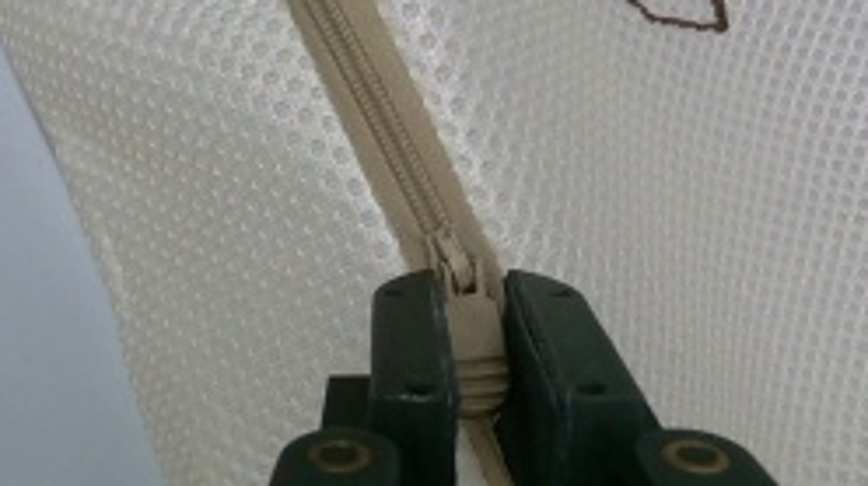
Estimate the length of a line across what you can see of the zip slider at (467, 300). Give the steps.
Real span ≈ 2.6 cm
Endpoints: (450, 224), (493, 415)
Span in the image = √((493 - 450)² + (415 - 224)²) = 196 px
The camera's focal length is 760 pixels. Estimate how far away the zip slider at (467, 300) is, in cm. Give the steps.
Distance = focal length · real span / span in the image = 760 · 2.6 / 196 = 10.1 cm
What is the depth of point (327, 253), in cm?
11.1
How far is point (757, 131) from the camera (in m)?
0.164
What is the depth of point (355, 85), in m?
0.107
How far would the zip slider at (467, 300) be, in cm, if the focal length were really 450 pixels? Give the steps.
Distance = focal length · real span / span in the image = 450 · 2.6 / 196 = 6.0 cm
